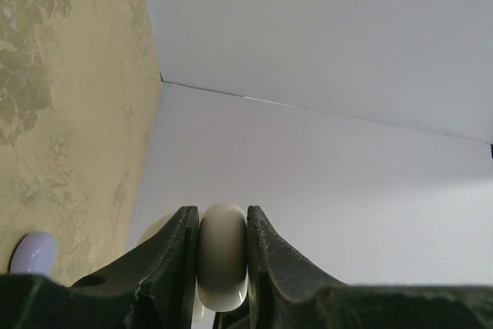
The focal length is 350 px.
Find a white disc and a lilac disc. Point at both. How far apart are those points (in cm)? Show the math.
White disc: at (222, 260), depth ≈ 12.9 cm
Lilac disc: at (34, 256), depth ≈ 29.1 cm
Gap in the image plane ≈ 17.4 cm
Depth gap = 29.1 - 12.9 = 16.2 cm
Distance = √(gap in the image plane² + depth gap²) = √(17.4² + 16.2²) = 23.8 cm
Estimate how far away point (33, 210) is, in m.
0.309
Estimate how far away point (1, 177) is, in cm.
25.2
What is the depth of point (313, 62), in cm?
71.5
